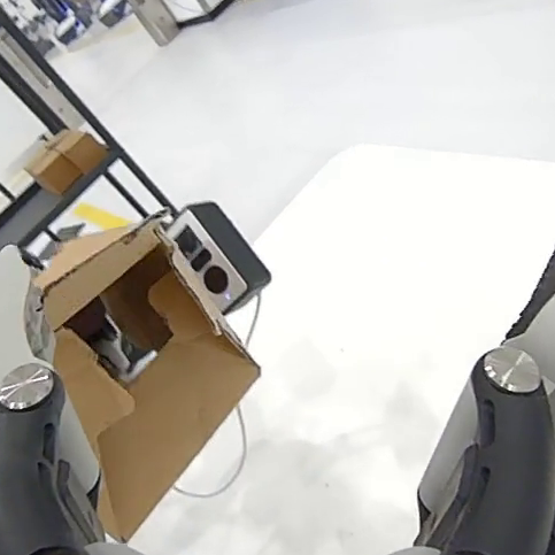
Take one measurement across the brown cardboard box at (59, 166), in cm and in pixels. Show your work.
True size ≈ 17.8 cm
Endpoints: (41, 185), (91, 134)
Apparent size = √((91 - 41)² + (185 - 134)²) = 71 px
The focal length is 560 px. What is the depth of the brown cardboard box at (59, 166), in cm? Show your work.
Distance from the camera = focal length × true size / apparent size = 560 × 17.8 / 71 = 140.4 cm
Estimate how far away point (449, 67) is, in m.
2.11
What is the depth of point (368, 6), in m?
3.01
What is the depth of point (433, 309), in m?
0.51
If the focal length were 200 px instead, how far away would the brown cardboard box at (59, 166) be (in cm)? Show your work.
Distance from the camera = focal length × true size / apparent size = 200 × 17.8 / 71 = 50.1 cm
